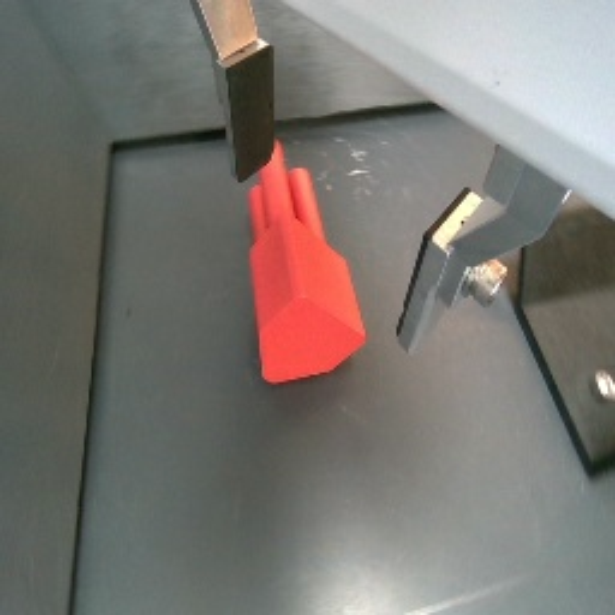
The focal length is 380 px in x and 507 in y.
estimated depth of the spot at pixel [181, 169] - 10.7 in
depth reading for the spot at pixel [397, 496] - 7.3 in
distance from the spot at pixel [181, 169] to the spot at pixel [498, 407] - 9.3 in
